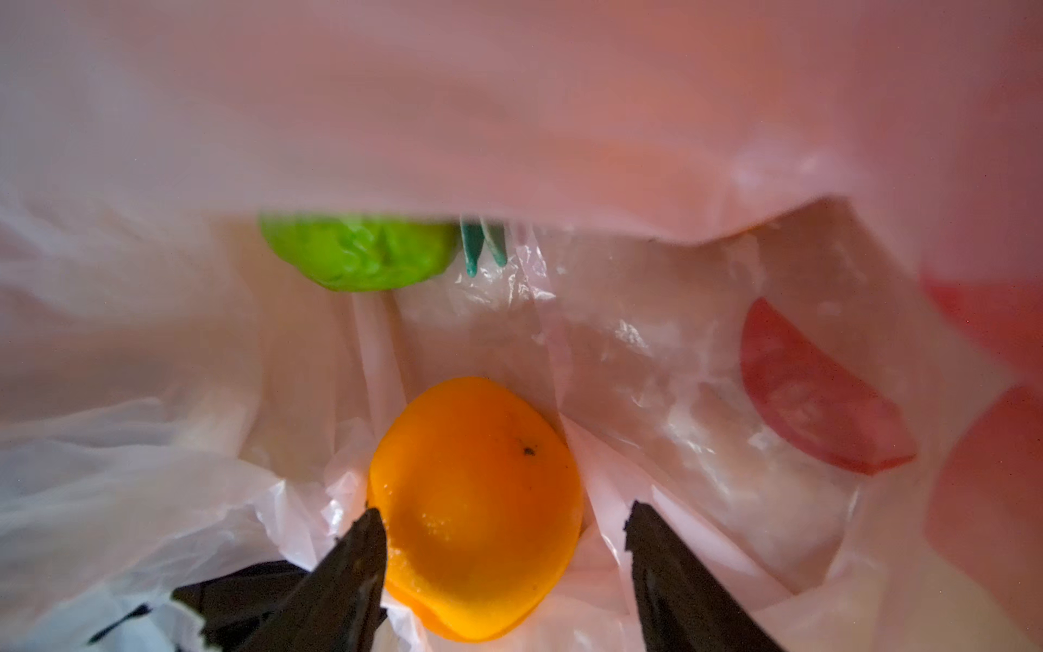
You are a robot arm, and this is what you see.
If a gradient fades the image to black at its top edge, which of the bumpy green fruit located at x=356, y=252 or the yellow fruit located at x=462, y=566 would be dimmed more?
A) the bumpy green fruit
B) the yellow fruit
A) the bumpy green fruit
Does the right side of the frame lie nearer to the bumpy green fruit located at x=356, y=252 than the left side does?
A) no
B) yes
A) no
